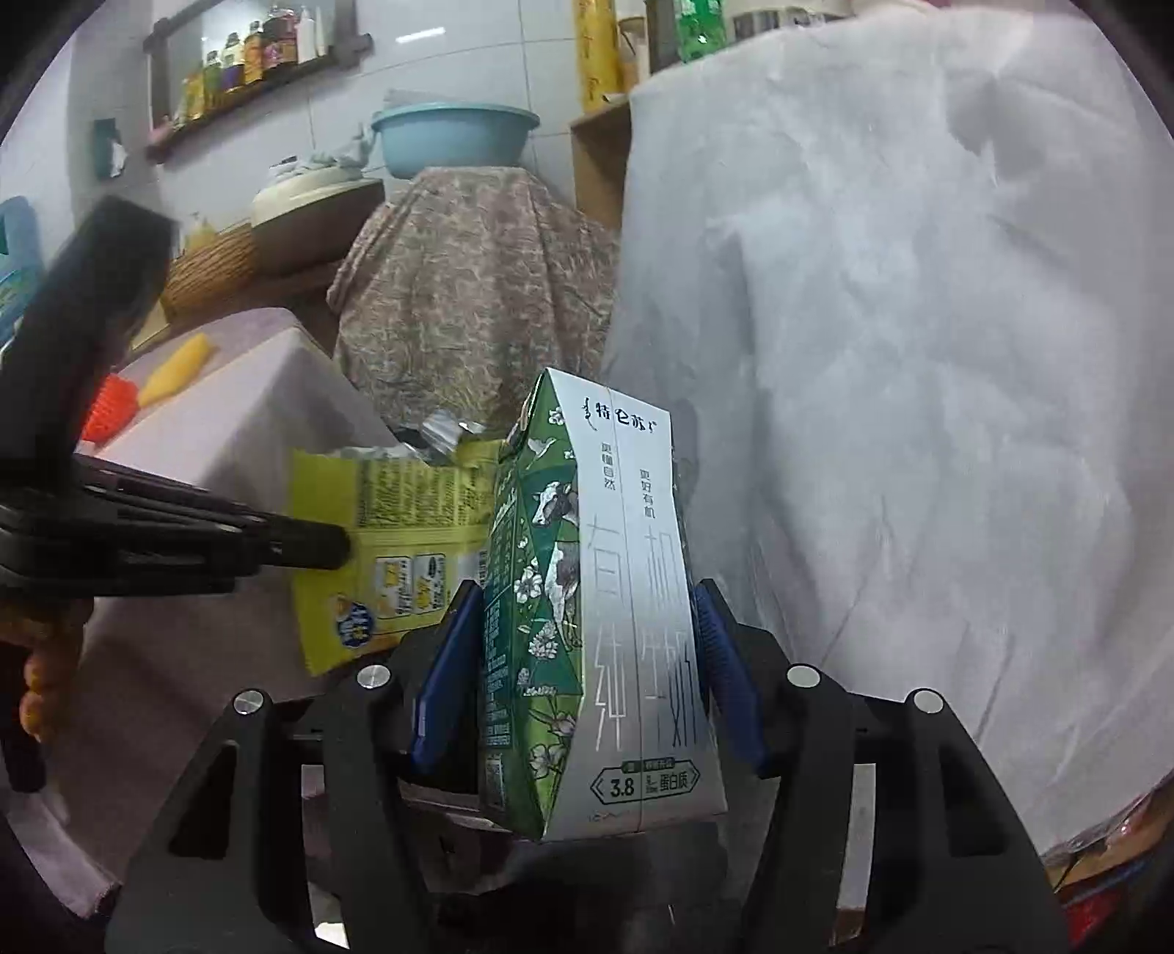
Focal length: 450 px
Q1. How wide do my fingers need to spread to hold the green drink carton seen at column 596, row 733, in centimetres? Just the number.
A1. 5.1

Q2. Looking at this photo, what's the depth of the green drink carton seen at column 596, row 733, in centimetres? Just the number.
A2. 7.8

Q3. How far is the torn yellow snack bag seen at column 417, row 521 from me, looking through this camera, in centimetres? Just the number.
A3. 19.7

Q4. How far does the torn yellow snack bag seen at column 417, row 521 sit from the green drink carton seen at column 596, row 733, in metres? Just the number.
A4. 0.146

